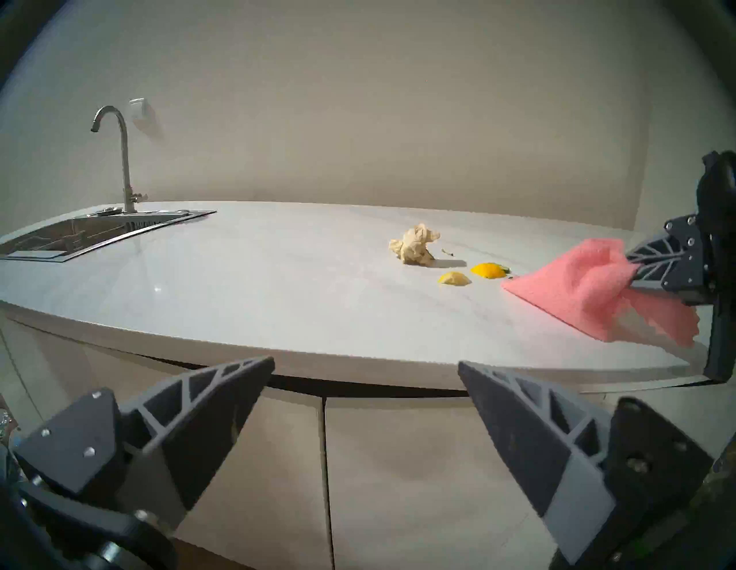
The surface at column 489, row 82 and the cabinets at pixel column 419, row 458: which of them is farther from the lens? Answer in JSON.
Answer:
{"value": "surface at column 489, row 82"}
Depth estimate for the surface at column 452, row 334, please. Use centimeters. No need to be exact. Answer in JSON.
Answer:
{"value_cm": 20}
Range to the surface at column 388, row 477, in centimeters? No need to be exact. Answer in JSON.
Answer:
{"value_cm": 17}
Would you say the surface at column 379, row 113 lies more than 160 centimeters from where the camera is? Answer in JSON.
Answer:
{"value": false}
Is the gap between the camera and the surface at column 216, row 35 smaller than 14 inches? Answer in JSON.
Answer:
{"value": false}
